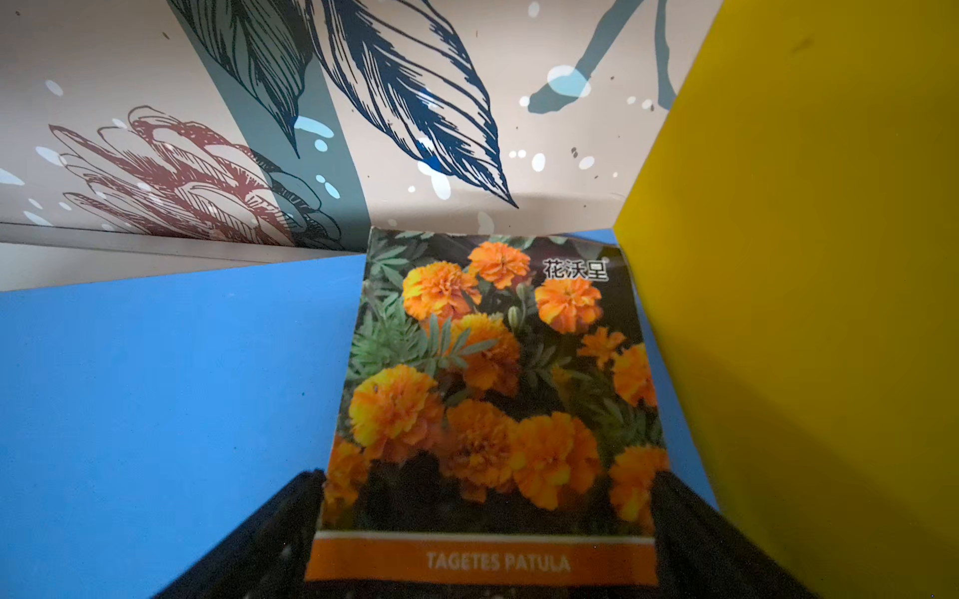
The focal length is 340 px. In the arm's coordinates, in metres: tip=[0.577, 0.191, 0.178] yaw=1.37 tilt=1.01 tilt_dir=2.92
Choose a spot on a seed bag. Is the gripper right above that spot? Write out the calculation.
Seed bag: at (493, 388)
Going straight down, the gripper lands at: (481, 490)
Gap right in the image: about 0.004 m
Gap up in the image: about 0.030 m
Image right, in the arm's axes = (cos(yaw), sin(yaw)) = (cos(1.37), sin(1.37)) = (0.199, 0.980)
Image up, in the arm's axes = (-sin(yaw), cos(yaw)) = (-0.980, 0.199)
Move = gap right * image right + gap up * image up = 0.004 * (0.199, 0.980) + 0.030 * (-0.980, 0.199) = (-0.029, 0.010) m
Goal = tip + move = (0.577, 0.191) + (-0.029, 0.010) = (0.548, 0.201) m
Length of the move = sqrt((-0.029)^2 + 0.010^2) = 0.031 m
Lined up (within 0.02 m)? 0.031 >= 0.02, so no
